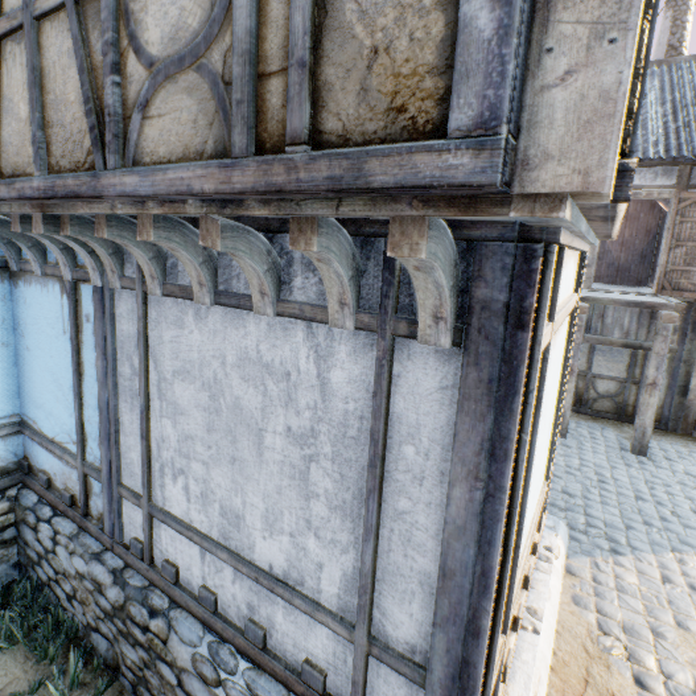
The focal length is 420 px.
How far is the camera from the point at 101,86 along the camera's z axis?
1.98m

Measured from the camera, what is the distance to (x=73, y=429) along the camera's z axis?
394 centimetres

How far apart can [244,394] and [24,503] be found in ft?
11.7

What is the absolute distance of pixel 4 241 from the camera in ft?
12.4

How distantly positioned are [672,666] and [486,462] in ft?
14.4

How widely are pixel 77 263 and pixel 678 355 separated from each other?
11.5m

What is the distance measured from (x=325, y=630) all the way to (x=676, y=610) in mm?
4694

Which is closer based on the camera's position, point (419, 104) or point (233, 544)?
point (419, 104)

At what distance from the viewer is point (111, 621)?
144 inches

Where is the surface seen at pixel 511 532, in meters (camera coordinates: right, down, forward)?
(0.71, 0.81, 1.98)

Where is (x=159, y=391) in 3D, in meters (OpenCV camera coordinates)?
(-1.43, 0.32, 3.13)

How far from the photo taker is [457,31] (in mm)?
1112

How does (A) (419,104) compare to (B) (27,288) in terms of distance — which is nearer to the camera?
(A) (419,104)

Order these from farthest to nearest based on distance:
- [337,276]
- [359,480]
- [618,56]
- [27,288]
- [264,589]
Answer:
[27,288] → [264,589] → [359,480] → [337,276] → [618,56]

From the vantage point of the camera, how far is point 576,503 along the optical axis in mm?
7064

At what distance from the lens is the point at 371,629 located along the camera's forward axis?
2470 mm

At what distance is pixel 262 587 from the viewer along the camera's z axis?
2.90 metres

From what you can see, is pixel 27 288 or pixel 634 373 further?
pixel 634 373

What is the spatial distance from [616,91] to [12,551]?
20.6ft

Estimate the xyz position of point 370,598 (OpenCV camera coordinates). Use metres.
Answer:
(0.11, 1.35, 2.40)

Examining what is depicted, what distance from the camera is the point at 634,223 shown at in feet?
46.0

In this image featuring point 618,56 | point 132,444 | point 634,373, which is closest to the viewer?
point 618,56

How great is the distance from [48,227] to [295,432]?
2.25 meters
